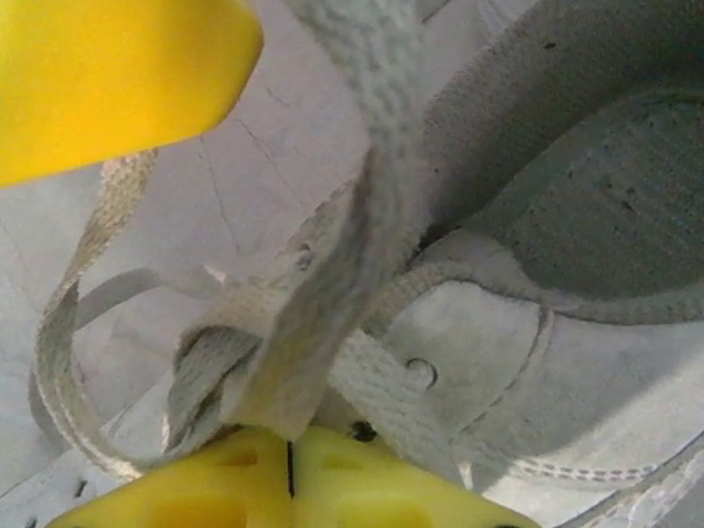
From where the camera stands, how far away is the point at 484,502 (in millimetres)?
73

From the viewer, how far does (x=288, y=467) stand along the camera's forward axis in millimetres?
79

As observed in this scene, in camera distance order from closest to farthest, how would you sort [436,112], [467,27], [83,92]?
[83,92] < [436,112] < [467,27]

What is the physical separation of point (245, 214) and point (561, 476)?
0.495 ft

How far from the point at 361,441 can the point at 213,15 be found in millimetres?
58

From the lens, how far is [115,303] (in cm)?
21.8

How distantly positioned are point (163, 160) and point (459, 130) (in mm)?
152

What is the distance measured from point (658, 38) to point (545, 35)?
2.5cm

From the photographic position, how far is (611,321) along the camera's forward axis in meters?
0.091

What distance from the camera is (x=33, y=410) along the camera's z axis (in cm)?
20.9

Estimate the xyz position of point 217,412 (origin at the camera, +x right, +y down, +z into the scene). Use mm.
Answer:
(-17, 18, 79)

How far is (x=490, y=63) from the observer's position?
0.120 m

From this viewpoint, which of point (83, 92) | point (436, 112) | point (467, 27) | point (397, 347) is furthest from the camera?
point (467, 27)

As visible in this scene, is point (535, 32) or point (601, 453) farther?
point (535, 32)

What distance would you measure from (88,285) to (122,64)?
18.2cm

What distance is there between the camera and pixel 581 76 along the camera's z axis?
0.423ft

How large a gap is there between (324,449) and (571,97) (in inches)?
3.55

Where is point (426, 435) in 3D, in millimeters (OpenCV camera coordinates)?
(9, 21, 81)

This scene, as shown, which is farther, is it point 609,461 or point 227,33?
point 609,461

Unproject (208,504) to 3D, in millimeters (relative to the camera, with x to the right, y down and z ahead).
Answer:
(-16, 27, 72)

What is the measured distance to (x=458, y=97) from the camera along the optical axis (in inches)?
4.67

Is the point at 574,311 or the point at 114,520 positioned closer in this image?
the point at 114,520

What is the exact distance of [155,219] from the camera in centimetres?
22.9
